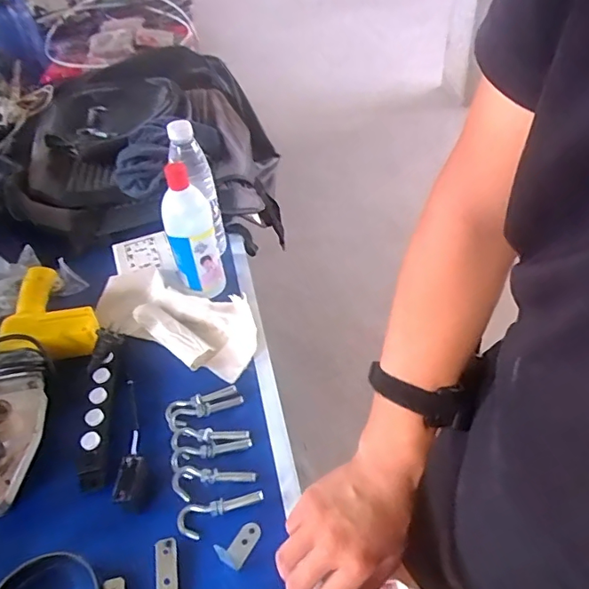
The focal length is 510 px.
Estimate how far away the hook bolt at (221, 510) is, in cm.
51.6
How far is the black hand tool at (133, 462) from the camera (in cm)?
56.3
